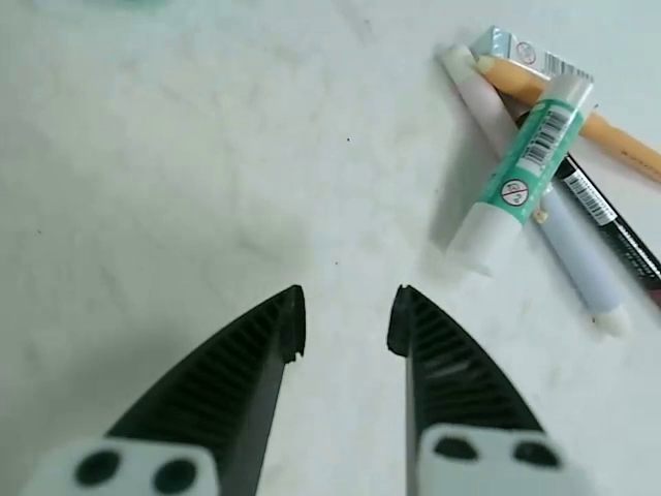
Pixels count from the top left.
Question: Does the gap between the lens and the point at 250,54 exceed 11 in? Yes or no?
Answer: no

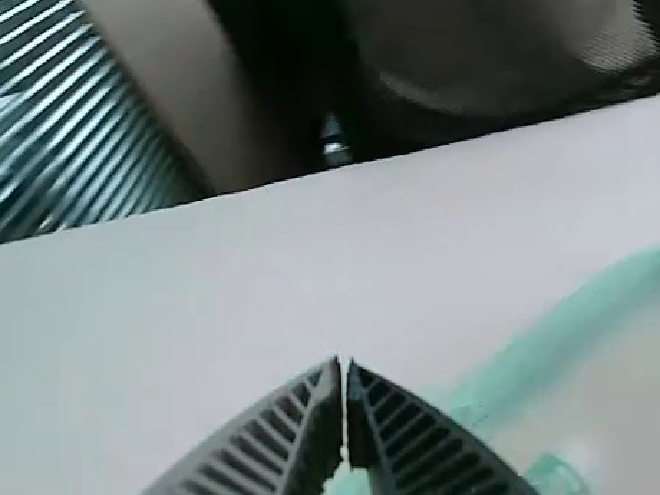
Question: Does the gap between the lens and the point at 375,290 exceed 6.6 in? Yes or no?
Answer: yes

